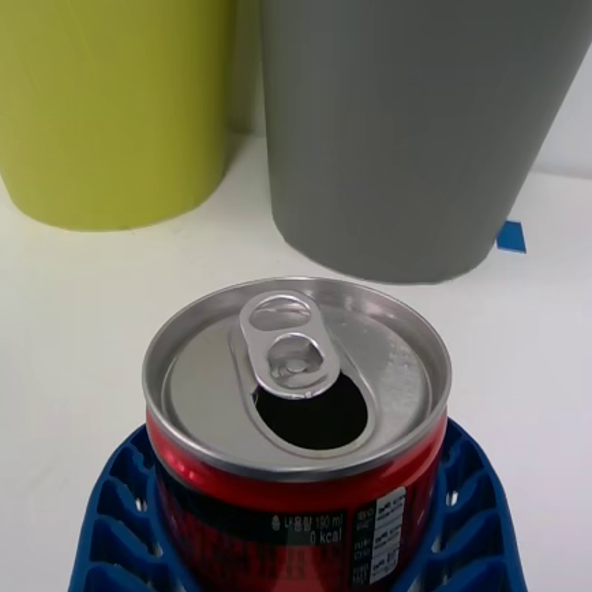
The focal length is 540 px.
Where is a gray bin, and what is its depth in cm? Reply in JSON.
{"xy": [428, 33], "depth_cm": 22.5}
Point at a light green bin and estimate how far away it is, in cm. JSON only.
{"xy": [108, 6], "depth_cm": 26.2}
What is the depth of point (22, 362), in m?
0.256
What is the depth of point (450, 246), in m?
0.308
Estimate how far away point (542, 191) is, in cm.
42.2
